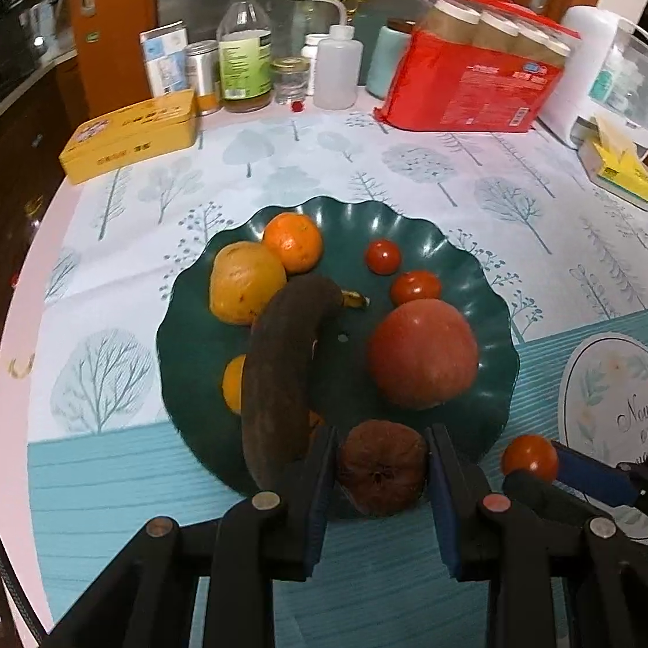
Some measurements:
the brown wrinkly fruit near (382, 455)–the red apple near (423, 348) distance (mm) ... 83
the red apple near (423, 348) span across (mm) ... 60
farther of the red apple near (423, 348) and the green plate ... green plate
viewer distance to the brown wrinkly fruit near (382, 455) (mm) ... 104
